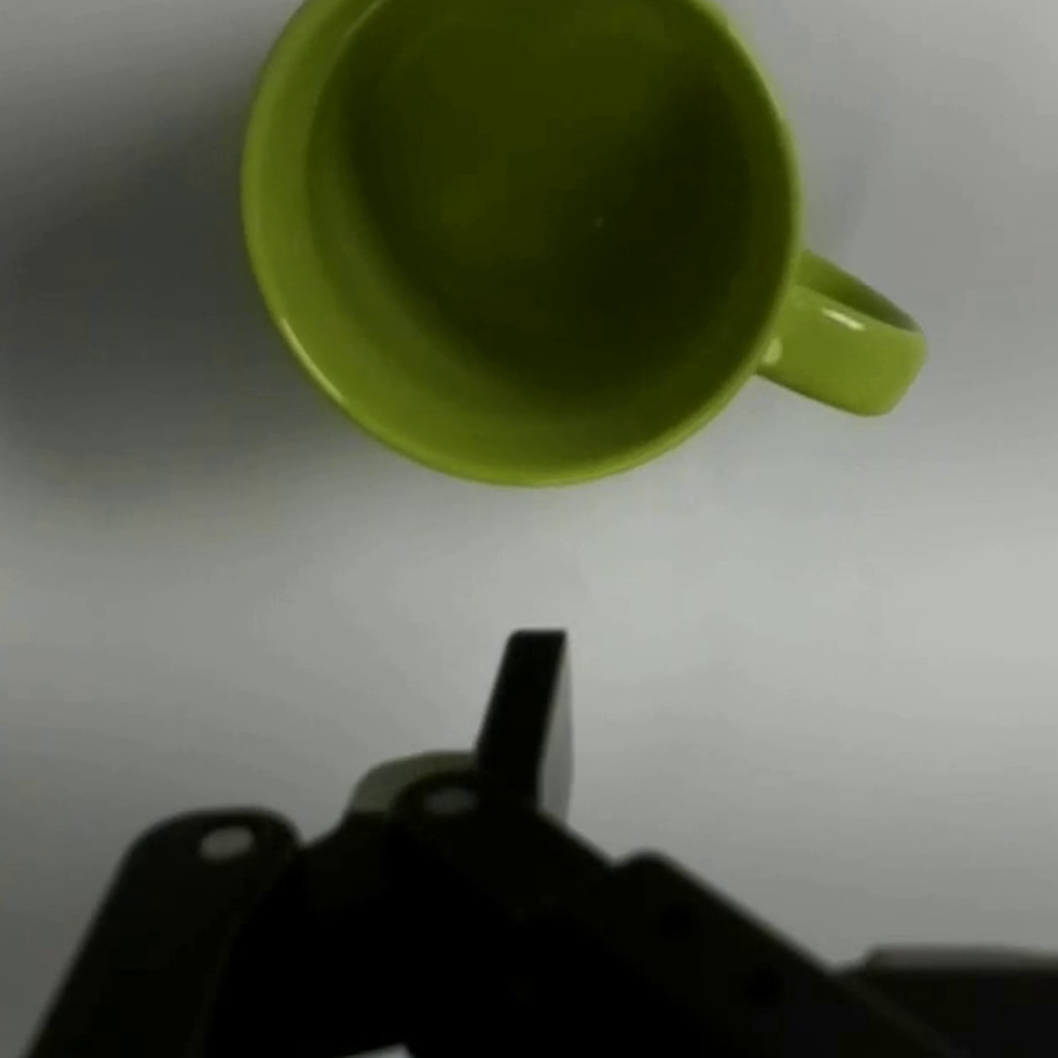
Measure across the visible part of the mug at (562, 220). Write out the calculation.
Actual size ~ 8.2 cm
Edge pixels: (310, 376), (771, 93)
Size in pixels = sqrt((771 - 310)**2 + (376 - 93)**2) = 541 px
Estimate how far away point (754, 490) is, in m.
0.315
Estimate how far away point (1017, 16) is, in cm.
27.4
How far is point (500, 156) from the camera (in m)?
0.277
